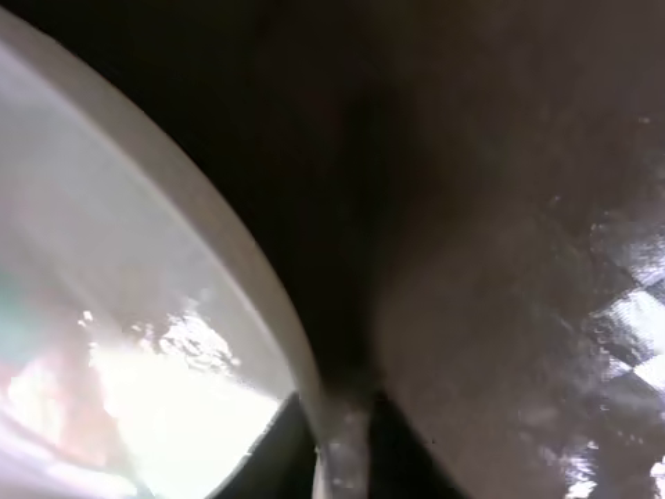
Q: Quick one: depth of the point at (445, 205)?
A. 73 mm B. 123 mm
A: A
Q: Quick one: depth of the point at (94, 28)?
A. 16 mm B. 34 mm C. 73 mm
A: C
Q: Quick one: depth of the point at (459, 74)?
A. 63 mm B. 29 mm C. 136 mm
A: A
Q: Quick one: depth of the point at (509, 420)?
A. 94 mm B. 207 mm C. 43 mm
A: A
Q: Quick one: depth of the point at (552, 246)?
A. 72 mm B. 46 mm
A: A
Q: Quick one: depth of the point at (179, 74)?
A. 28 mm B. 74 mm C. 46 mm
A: B
